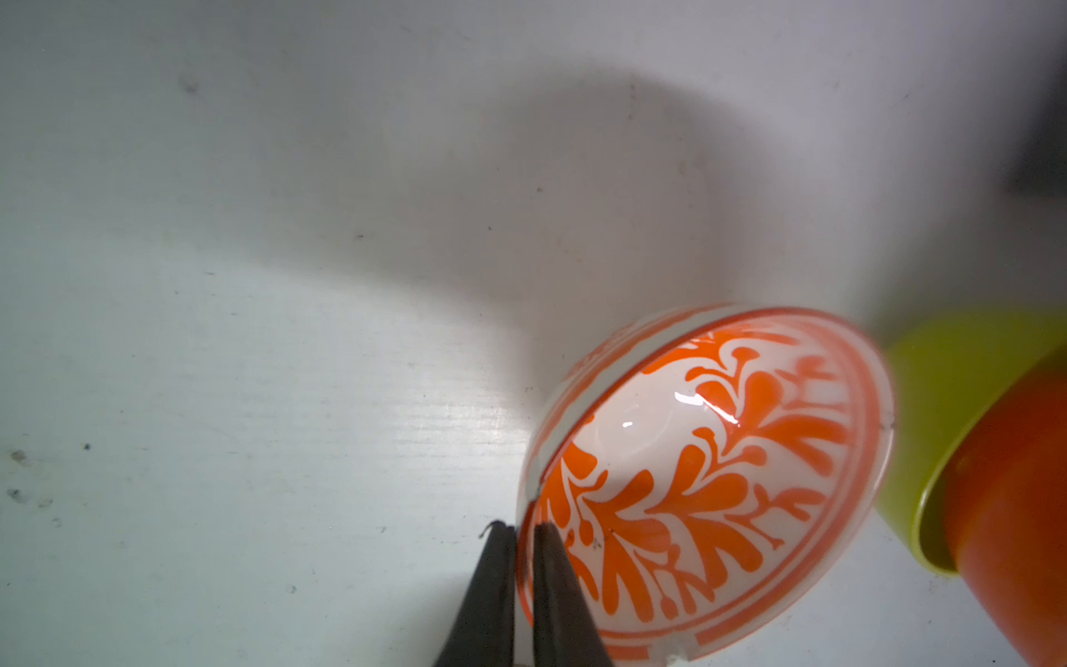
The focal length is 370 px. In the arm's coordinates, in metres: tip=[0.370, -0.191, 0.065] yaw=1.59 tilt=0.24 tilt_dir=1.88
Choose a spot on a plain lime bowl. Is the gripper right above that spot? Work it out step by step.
Plain lime bowl: at (957, 359)
Spot straight below the gripper: (495, 412)
Gap right in the image: about 0.162 m
Gap up in the image: about 0.020 m
Image right, in the arm's axes = (cos(yaw), sin(yaw)) = (cos(1.59), sin(1.59)) = (-0.019, 1.000)
Image up, in the arm's axes = (-sin(yaw), cos(yaw)) = (-1.000, -0.019)
Move = gap right * image right + gap up * image up = 0.162 * (-0.019, 1.000) + 0.020 * (-1.000, -0.019) = (-0.023, 0.162) m
Goal = tip + move = (0.370, -0.191) + (-0.023, 0.162) = (0.347, -0.029) m
Length of the move = sqrt((-0.023)^2 + 0.162^2) = 0.164 m
Lined up (within 0.02 m)? 0.164 >= 0.02, so no
